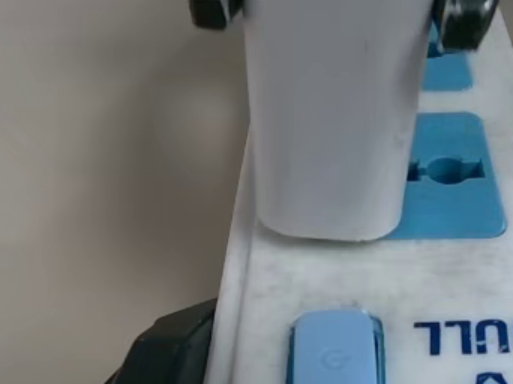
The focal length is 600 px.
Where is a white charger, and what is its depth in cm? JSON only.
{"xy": [336, 80], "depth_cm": 7.1}
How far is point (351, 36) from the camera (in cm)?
6.5
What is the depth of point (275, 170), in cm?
8.4
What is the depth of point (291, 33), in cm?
6.6
